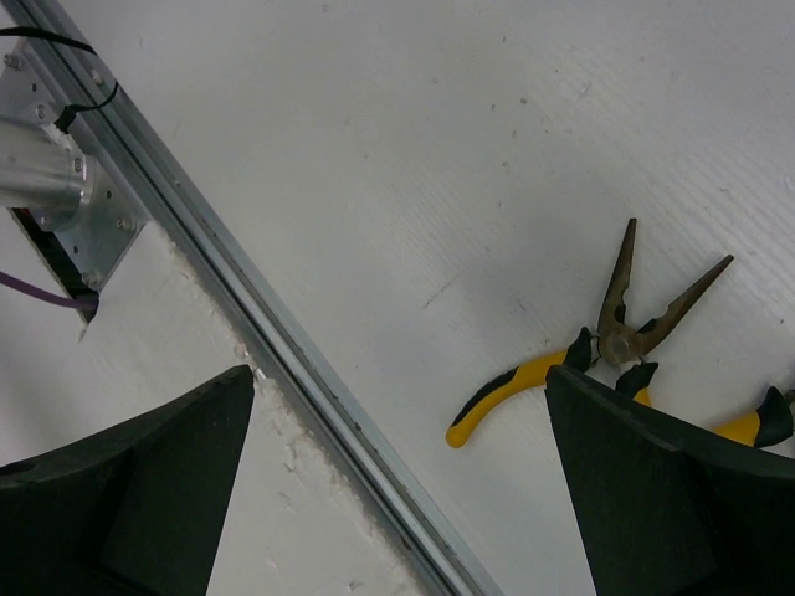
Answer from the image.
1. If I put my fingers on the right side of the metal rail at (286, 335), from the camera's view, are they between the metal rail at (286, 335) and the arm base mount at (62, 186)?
no
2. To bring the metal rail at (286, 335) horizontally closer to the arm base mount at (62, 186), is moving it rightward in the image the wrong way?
yes
